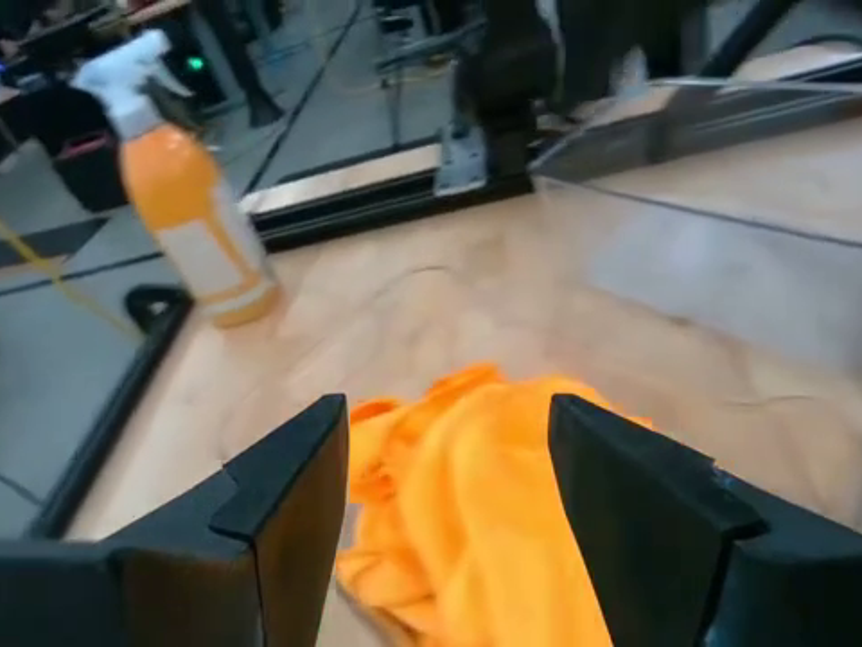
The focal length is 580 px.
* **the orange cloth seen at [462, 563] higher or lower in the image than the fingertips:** Lower
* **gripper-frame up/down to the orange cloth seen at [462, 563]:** Down: 0.117 meters
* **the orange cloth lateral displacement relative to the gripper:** Right: 0.016 meters
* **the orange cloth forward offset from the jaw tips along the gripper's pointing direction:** 0.096 meters
